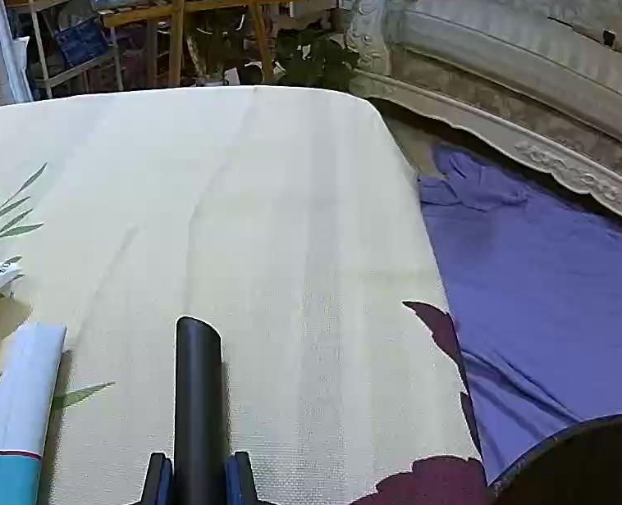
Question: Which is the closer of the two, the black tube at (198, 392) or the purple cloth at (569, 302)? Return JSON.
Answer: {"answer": "black tube"}

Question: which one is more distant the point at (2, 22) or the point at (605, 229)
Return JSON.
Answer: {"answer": "point at (605, 229)"}

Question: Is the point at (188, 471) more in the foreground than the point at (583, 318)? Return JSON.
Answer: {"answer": true}

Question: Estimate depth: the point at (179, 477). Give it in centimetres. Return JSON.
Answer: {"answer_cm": 10.7}

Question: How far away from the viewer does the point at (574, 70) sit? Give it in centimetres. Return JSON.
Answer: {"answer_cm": 121.0}

